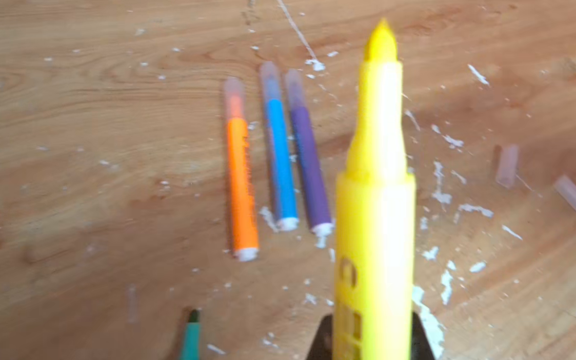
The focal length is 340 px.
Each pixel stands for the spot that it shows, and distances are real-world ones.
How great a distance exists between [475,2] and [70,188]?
0.430 meters

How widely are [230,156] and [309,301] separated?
11.1cm

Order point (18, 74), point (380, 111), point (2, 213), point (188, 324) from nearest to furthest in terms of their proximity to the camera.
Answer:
point (380, 111), point (188, 324), point (2, 213), point (18, 74)

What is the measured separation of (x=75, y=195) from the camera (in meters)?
0.266

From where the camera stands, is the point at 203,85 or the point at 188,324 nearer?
the point at 188,324

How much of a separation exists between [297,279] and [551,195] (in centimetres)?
24.3

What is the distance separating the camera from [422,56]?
32.9cm

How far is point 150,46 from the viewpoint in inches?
12.20

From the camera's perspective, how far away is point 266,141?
28.6 centimetres

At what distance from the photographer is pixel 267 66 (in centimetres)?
29.8

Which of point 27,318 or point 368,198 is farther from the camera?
point 27,318

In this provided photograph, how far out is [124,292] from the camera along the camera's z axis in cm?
24.8

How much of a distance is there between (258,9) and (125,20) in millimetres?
111

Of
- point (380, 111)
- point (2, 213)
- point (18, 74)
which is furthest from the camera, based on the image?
point (18, 74)

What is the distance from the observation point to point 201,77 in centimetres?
30.3

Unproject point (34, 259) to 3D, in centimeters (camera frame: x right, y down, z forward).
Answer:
(-14.6, 4.1, 25.3)

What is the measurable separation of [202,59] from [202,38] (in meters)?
0.021

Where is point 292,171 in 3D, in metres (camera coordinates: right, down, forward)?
(0.006, -0.007, 0.277)

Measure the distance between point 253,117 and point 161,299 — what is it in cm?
13.4

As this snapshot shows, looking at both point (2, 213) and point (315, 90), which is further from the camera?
point (315, 90)

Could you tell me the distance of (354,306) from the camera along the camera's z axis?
62 millimetres

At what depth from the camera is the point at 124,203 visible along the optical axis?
0.266 m

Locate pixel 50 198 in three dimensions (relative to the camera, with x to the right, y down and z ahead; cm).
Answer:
(-14.7, 0.8, 26.5)
